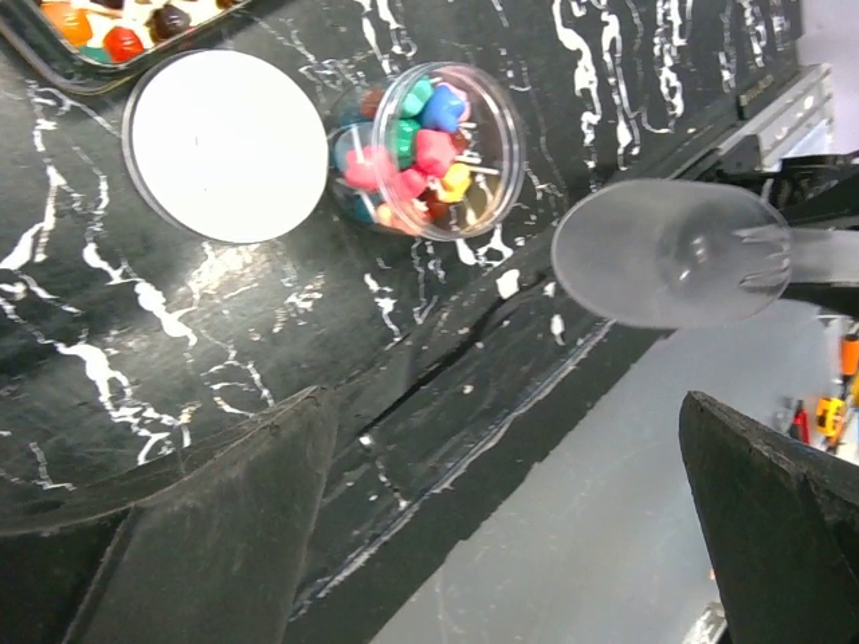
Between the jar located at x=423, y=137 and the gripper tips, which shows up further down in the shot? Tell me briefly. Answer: The gripper tips are further down in the shot.
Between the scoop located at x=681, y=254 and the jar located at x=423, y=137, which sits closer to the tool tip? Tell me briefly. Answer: The scoop is the closer one.
